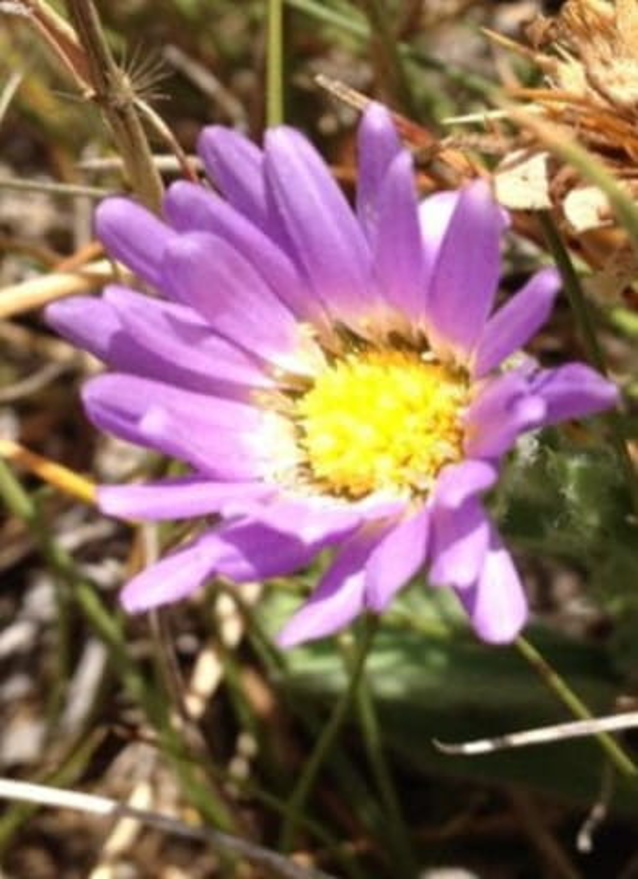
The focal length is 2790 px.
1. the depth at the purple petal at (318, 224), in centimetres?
about 16.3 cm
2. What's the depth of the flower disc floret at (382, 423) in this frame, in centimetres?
about 17.0 cm
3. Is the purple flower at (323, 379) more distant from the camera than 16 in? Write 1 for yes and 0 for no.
0
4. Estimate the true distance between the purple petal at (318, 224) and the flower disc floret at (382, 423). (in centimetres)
about 1.4 cm
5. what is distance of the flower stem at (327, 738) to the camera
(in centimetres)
about 18.7 cm
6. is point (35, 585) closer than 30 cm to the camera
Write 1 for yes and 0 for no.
1
